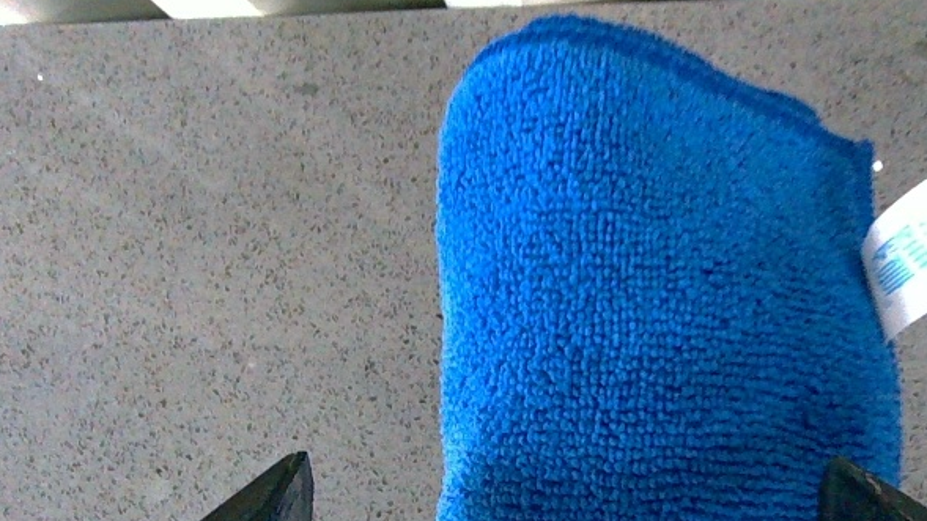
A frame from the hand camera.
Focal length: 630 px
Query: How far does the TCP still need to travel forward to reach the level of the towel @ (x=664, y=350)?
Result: Close to 0.5 in.
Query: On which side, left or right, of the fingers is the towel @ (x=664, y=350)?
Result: From what I can see, right.
